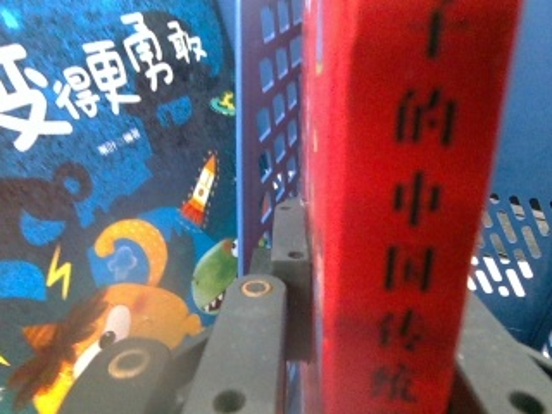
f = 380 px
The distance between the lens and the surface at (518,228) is 23 centimetres.
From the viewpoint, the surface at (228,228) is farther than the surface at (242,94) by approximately 10 centimetres.
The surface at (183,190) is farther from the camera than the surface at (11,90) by 7 centimetres.
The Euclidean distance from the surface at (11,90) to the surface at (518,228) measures 27 centimetres.
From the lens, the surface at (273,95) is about 17 centimetres away.
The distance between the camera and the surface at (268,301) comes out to 7 centimetres.
